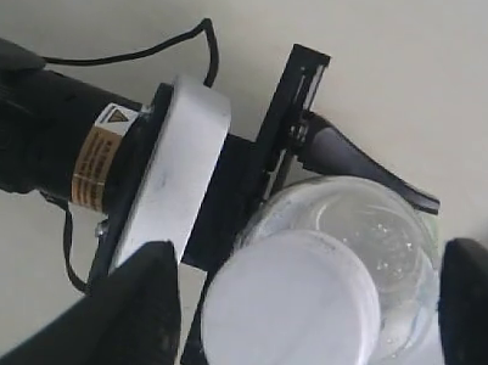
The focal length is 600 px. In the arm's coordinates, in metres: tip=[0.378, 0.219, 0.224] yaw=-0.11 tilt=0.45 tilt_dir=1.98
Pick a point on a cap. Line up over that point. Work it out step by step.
Cap: pixel (289, 324)
Going straight down, the gripper lands at: (323, 273)
Error right in the image ≈ -0.007 m
Error up in the image ≈ -0.012 m
Image right, in the arm's axes = (cos(yaw), sin(yaw)) = (cos(-0.11), sin(-0.11)) = (0.994, -0.110)
Image up, in the arm's axes = (-sin(yaw), cos(yaw)) = (0.110, 0.994)
Move = error right · image right + error up · image up = -0.007 · (0.994, -0.110) + (-0.012) · (0.110, 0.994) = (-0.008, -0.011) m
Target = tip + move = (0.378, 0.219) + (-0.008, -0.011) = (0.370, 0.208) m
Length of the move = √((-0.008)² + (-0.011)²) = 0.014 m
Lined up before moving (within 0.02 m)? 0.014 < 0.02, so yes
